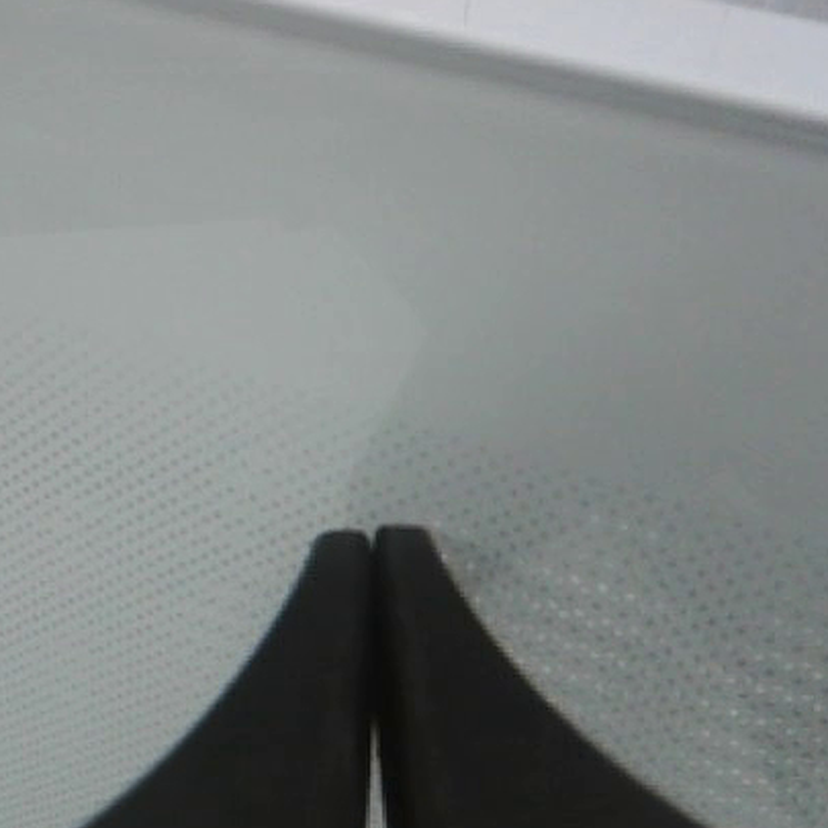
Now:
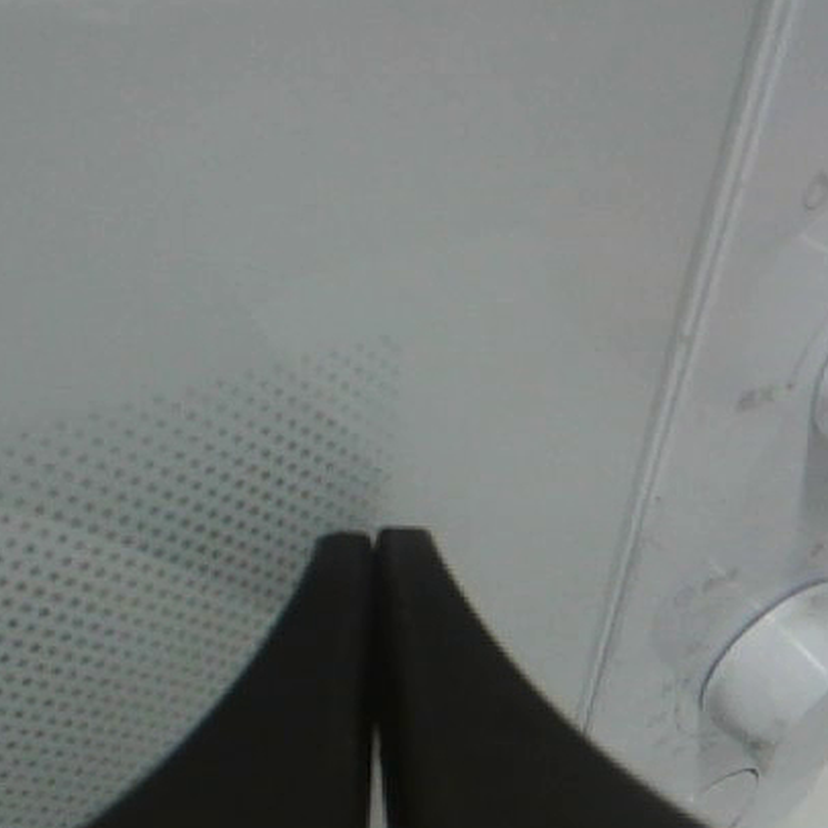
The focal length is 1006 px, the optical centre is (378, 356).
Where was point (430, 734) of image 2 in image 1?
on the gripper
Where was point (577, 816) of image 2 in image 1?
on the gripper
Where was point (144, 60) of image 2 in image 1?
out of view
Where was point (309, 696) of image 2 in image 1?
on the gripper
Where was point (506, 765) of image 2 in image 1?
on the gripper
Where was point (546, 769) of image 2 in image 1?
on the gripper
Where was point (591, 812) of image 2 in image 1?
on the gripper
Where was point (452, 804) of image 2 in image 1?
on the gripper
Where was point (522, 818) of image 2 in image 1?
on the gripper
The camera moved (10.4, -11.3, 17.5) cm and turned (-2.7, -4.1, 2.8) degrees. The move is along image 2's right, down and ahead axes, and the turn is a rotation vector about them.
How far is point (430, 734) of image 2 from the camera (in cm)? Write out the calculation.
Same point in image 1: it moves with the camera, so can't triangulate
Estimated depth ≈ 7.6 cm
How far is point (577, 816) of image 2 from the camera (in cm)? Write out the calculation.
Same point in image 1: it moves with the camera, so can't triangulate
Estimated depth ≈ 6.5 cm
